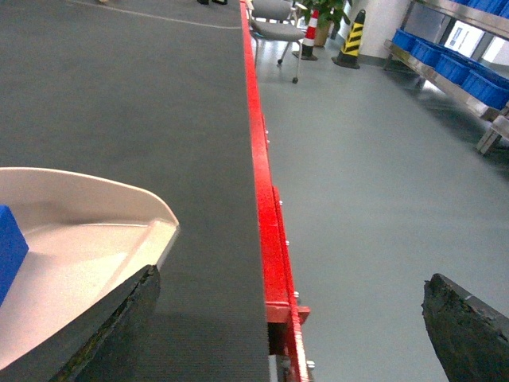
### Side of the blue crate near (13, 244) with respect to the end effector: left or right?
left

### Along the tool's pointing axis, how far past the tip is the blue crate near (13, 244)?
about 4.2 in

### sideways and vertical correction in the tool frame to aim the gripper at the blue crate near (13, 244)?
7.7 in to the left / 3.1 in down

